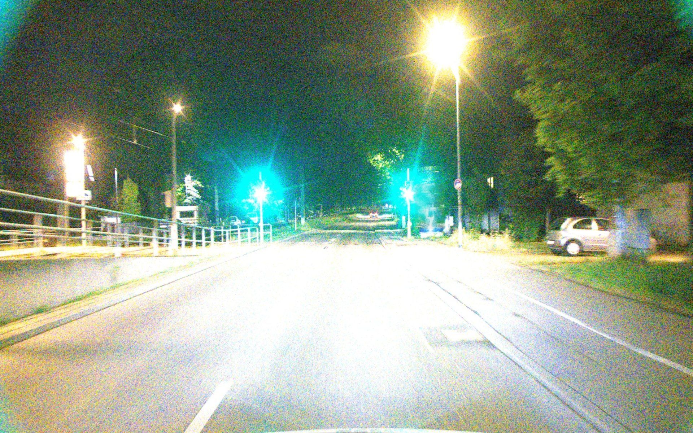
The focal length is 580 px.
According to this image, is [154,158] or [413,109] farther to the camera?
[413,109]

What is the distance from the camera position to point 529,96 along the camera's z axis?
37.2 feet

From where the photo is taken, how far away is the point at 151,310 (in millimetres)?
9501

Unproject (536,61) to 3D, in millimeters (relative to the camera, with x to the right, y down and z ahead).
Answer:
(3397, -2654, 10740)

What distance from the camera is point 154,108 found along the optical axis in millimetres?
41946

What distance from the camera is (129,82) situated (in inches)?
1711

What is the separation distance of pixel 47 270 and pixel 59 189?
5336cm

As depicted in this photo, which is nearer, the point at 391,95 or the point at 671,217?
the point at 671,217

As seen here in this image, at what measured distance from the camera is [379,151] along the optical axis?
51999 mm

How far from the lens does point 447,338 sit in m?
7.51

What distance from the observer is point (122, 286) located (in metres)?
11.5

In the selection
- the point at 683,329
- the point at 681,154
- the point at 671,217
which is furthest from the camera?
the point at 671,217

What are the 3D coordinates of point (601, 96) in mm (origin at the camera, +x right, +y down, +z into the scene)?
(4107, -1831, 9619)

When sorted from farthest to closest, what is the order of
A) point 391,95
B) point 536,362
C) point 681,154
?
point 391,95 → point 681,154 → point 536,362

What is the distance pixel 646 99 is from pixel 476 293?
426 cm

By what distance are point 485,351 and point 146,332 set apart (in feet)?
14.2

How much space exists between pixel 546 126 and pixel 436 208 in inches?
971

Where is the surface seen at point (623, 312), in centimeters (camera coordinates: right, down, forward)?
(396, 139, 852)

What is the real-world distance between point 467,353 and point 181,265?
11068 mm

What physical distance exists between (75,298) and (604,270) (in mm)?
10144

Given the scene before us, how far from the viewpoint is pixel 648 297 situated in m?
9.38

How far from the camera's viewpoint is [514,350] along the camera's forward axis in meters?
6.62

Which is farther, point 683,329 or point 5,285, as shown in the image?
point 5,285
